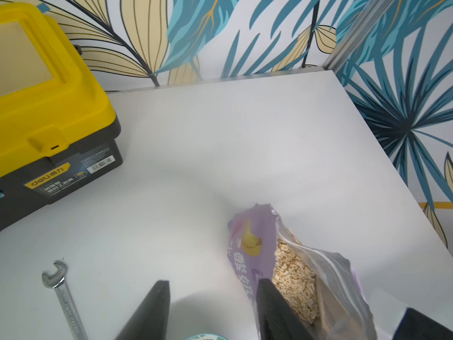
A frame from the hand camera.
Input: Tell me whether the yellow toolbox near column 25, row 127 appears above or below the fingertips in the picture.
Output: In the picture, the yellow toolbox near column 25, row 127 is above the fingertips.
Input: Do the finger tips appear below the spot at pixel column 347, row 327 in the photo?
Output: No.
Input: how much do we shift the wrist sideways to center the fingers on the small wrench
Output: Probably 0.225 m to the left.
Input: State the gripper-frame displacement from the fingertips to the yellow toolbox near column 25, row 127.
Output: It's 0.184 m to the left, 0.039 m up and 0.131 m forward.
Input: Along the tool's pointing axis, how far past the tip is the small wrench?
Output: Estimated 0.124 m.
